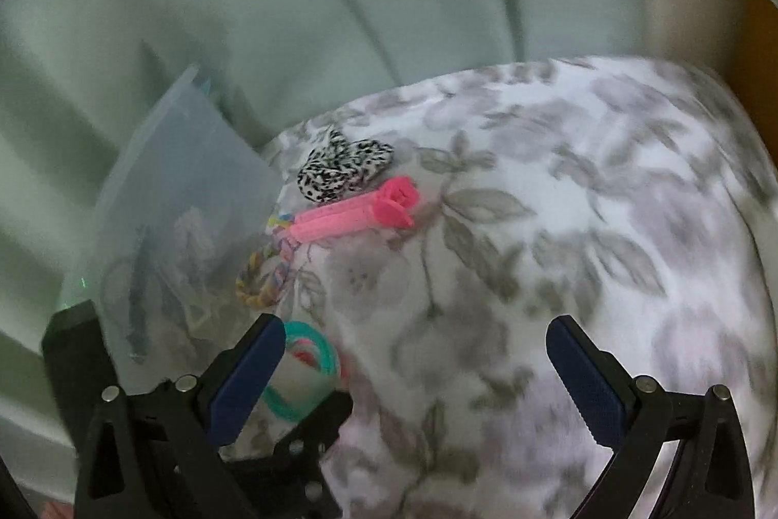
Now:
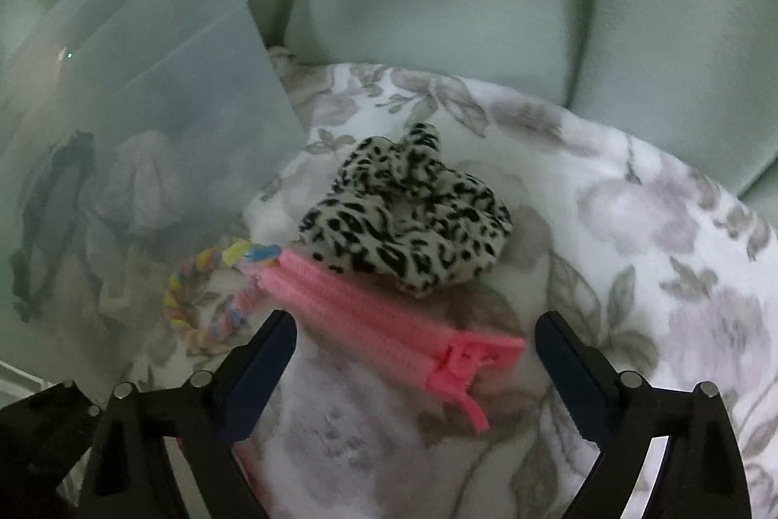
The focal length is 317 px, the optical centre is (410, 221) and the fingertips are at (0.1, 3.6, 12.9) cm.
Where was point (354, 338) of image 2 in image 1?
[339, 220]
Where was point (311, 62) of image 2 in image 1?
[261, 142]
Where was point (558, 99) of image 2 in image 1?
[393, 84]
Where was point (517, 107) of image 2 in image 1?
[377, 100]
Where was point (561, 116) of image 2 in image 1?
[399, 91]
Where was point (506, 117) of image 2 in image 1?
[374, 109]
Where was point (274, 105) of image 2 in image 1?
[257, 168]
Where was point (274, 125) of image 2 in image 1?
[262, 177]
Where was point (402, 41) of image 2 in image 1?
[308, 101]
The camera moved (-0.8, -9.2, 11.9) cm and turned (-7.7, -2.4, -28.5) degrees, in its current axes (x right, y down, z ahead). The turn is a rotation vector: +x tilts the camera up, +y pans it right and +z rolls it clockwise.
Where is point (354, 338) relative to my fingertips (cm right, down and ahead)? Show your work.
In image 1: (339, 220)
Lens distortion: small
With the camera's turn undone = (339, 220) rotated by (7.7, 2.4, 28.5) degrees = (371, 148)
Parallax in y = 148 - 338 = -190 px
Pixels from centre = 148 - 221 = -73 px
Depth = (focal length * move down - pixels from centre * move ahead) / parallax = (317 * (-9.2) - (-73) * 11.9) / (-190) = (-2916.4 - (-868.7)) / (-190) = -2047.7 / (-190) = 10.8 cm
Right of the camera ≈ -2.0 cm
Down from the camera ≈ 4.2 cm
Offset = (right, down, depth) - fingertips = (-2.0, 4.2, 10.8) - (0.1, 3.6, 12.9) = (-2.1, 0.6, -2.1) cm
Is that point where the fingertips would close? maybe
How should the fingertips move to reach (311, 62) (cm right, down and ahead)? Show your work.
In image 1: (261, 142)
Lens distortion: too large to triangulate
Depth by eye ≈ 24.3 cm
Right of the camera ≈ -8.7 cm
Down from the camera ≈ -14.0 cm
Offset = (right, down, depth) - fingertips = (-8.7, -14.0, 24.3) - (0.1, 3.6, 12.9) = (-8.8, -17.6, 11.4) cm
Is that point where the fingertips would close? no
